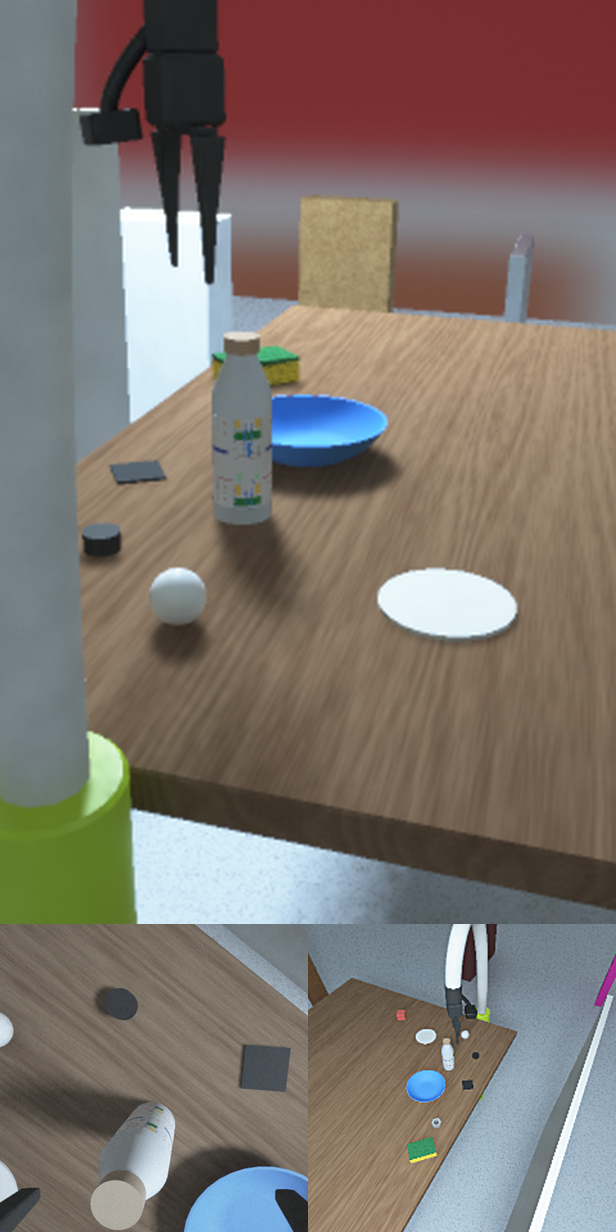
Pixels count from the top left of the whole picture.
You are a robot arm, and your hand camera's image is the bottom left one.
Tell me the distance between the camera and the point at (47, 995). 31.7 centimetres, roughly.
Is the bottle located at (133, 1166) at a shallower depth than the cap located at (121, 1004)? yes
Order the bowl located at (255, 1202) and the point at (165, 1159) by distance to the camera: which is closest? Should be the point at (165, 1159).
ok so the point at (126, 1001) and the point at (36, 1119), which one is further away from the camera in this shot Probably the point at (36, 1119).
Estimate the camera's range to the tile located at (265, 1068). The depth is 29.5 centimetres.
How much distance lies between the tile located at (265, 1068) and the bowl located at (255, 1202), point to point? Around 15.2 centimetres.
